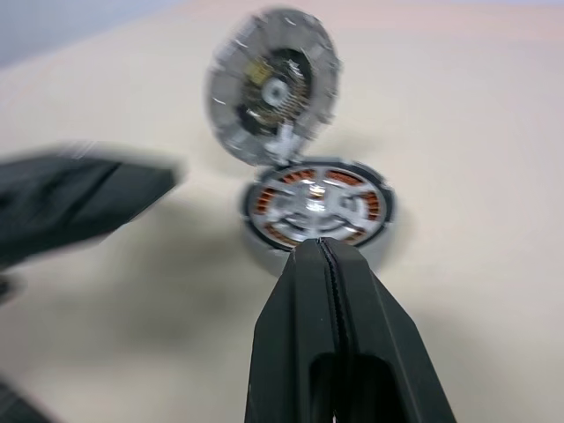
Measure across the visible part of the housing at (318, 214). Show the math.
True span ~ 8.6 cm
Opposite edges: (243, 219), (394, 210)
Apparent span = sqrt((394 - 243)**2 + (219 - 210)**2) = 151 px
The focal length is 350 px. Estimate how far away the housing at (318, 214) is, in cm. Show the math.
Distance from the camera = focal length * true span / apparent span = 350 * 8.6 / 151 = 19.9 cm
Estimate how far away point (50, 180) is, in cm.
11.1
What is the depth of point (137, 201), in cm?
12.2
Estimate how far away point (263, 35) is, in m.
0.186
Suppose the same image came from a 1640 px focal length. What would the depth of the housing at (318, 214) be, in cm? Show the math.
Distance from the camera = focal length * true span / apparent span = 1640 * 8.6 / 151 = 93.4 cm
